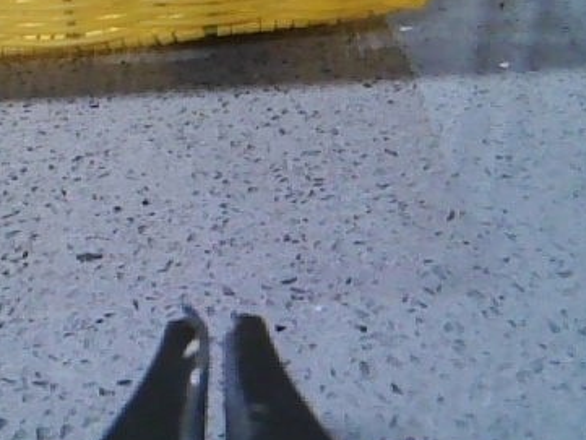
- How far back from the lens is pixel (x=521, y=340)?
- Roughly 17.6 cm.
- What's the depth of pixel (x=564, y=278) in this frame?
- Pixel (x=564, y=278) sits about 19.0 cm away.
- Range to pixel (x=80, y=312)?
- 17.6 cm, roughly.
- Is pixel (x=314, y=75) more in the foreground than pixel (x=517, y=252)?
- nope
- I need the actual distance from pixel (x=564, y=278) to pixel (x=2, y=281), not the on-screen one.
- I get 12.9 cm.
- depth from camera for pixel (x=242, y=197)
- The depth is 20.7 cm.
